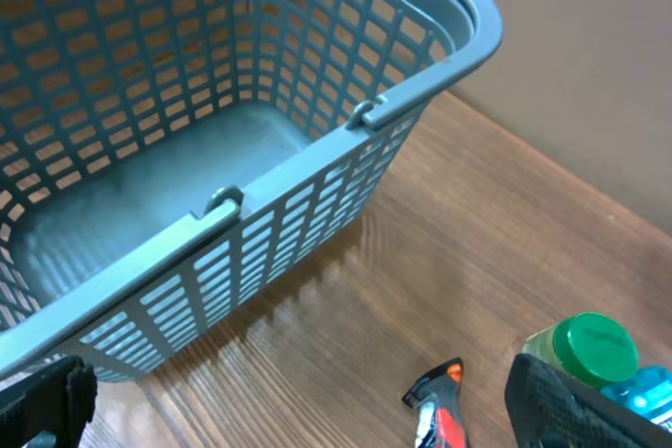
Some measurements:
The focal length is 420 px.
depth at the blue bottle: 35.9 cm
fingertip aim correction toward the blue bottle: 30.5 cm right and 21.4 cm down
